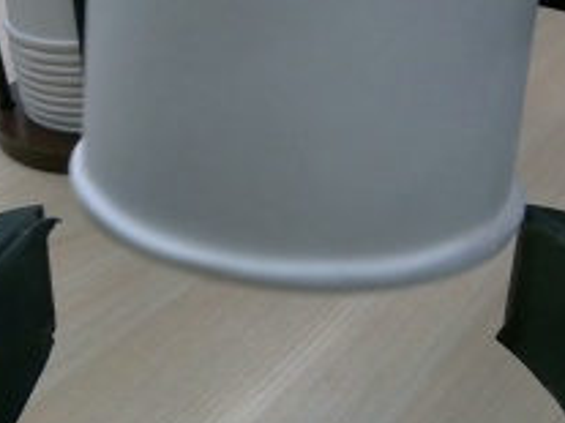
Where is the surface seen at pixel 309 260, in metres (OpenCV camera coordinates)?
(0.004, 0.007, 0.090)

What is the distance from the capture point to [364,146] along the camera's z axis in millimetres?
85

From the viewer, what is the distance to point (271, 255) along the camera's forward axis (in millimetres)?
90

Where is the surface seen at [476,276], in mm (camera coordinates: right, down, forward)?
(71, 24, 226)

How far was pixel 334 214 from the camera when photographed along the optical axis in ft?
0.289

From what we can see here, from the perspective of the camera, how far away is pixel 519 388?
0.612ft

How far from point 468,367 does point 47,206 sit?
6.79 inches

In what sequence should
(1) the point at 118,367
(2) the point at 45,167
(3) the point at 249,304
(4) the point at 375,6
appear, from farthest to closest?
(2) the point at 45,167 → (3) the point at 249,304 → (1) the point at 118,367 → (4) the point at 375,6

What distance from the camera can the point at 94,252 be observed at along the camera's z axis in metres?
0.223

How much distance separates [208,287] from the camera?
0.696ft

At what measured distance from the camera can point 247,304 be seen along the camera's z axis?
20.7 centimetres

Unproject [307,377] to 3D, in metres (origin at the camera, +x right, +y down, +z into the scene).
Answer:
(0.007, 0.051, 0.184)

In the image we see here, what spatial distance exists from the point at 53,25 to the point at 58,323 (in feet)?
0.404

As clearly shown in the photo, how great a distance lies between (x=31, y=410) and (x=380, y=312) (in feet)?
0.381

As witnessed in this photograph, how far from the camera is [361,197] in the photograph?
88mm

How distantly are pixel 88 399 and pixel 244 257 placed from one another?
0.107 metres

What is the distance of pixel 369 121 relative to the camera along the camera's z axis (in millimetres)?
84

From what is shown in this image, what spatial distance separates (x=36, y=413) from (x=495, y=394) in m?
0.136

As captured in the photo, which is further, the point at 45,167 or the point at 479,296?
the point at 45,167

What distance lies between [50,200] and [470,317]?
0.172 metres

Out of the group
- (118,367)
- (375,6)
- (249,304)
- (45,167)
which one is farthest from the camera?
(45,167)

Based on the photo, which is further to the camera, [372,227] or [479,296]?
[479,296]

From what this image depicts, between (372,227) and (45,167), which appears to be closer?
(372,227)
